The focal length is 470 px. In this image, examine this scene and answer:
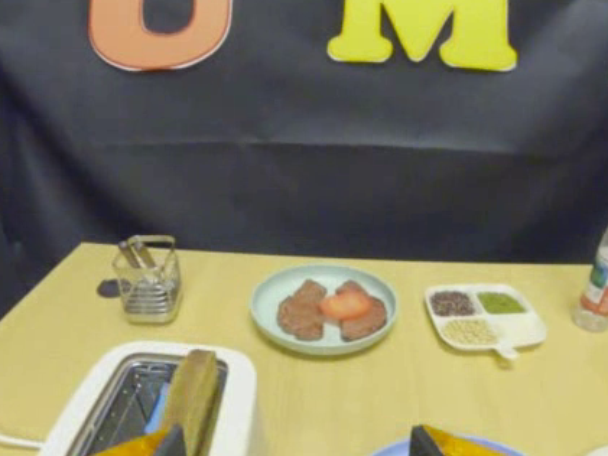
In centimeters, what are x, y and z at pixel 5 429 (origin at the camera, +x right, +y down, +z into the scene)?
(-32.6, 24.8, 37.8)

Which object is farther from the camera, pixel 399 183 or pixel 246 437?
pixel 399 183

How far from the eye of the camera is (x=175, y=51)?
0.767 m

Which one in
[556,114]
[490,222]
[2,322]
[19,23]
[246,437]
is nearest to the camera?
[246,437]

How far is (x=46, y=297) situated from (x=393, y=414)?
53.7 cm

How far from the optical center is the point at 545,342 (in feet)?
1.857

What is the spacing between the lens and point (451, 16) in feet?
2.451

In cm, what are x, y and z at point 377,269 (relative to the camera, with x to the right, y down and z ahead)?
(12.3, 7.9, 76.8)

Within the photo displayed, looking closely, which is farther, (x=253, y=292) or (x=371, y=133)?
(x=371, y=133)

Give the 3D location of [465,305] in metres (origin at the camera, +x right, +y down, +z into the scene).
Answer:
(0.235, 0.129, 0.642)

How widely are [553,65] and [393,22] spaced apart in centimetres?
32.9

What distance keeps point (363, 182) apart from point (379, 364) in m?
0.443

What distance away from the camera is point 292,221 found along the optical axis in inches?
35.50

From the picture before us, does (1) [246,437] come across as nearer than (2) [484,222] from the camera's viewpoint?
Yes

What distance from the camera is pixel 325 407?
467mm

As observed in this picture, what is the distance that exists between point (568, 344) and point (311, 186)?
0.550 meters

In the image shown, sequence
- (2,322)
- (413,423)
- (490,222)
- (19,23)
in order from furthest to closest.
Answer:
(490,222), (19,23), (2,322), (413,423)

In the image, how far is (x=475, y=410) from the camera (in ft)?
1.489

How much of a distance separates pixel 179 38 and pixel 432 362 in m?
0.735

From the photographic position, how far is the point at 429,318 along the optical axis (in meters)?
0.633

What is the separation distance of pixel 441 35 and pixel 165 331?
736 millimetres

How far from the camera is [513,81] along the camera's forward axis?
78.5 cm

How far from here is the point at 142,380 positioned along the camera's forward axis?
1.001 ft
